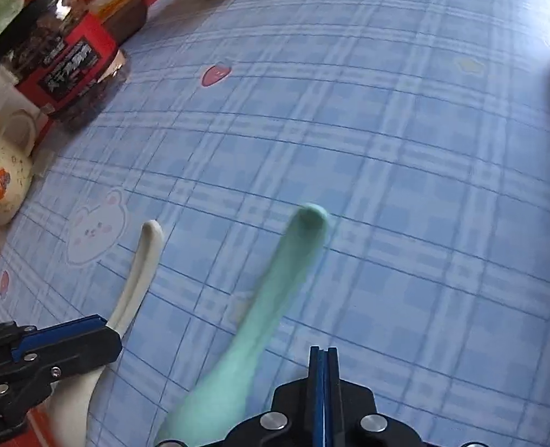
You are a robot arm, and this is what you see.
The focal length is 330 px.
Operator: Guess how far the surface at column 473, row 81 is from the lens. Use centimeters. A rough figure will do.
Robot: 16 centimeters.
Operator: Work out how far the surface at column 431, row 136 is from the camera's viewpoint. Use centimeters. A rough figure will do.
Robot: 15 centimeters.
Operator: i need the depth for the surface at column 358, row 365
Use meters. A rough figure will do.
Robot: 0.12 meters.
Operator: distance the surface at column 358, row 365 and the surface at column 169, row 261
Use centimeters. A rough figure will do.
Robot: 11 centimeters.
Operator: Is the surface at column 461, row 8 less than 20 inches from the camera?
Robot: Yes.
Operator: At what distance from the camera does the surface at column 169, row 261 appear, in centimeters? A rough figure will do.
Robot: 17 centimeters.
